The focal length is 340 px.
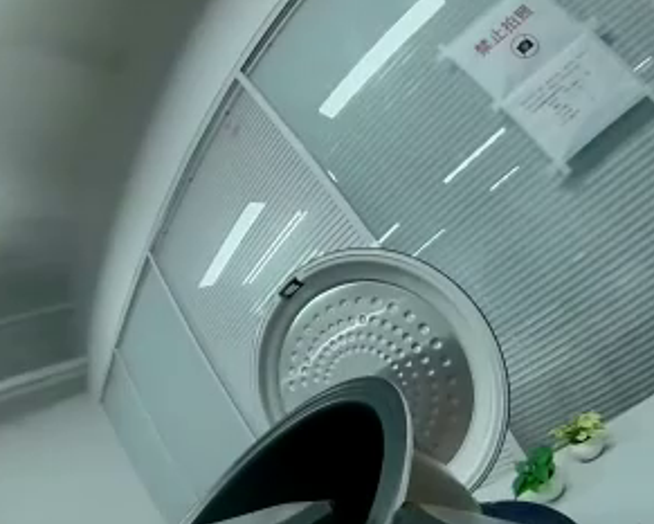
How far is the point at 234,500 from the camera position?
0.585 ft

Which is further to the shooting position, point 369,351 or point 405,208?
point 405,208

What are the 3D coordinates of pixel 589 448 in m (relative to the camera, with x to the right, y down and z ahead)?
(0.450, 0.300, 0.419)

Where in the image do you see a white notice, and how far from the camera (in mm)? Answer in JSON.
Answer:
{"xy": [540, 68], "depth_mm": 754}

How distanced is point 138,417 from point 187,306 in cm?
143.4

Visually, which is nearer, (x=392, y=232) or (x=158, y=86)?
(x=392, y=232)

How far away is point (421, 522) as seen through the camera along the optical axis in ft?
0.252

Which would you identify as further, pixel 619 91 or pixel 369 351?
pixel 619 91

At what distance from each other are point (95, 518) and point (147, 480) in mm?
624

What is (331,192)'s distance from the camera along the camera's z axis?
1.146 meters

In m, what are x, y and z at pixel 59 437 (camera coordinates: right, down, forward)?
(-2.661, 1.540, 2.577)

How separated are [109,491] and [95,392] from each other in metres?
0.988

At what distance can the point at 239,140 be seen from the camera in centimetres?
141.6

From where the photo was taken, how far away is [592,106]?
69.0cm

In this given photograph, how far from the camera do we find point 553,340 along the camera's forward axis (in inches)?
30.29

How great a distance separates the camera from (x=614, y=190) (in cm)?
68.0

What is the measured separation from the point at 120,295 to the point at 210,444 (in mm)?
1217

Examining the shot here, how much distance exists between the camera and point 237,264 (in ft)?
4.809
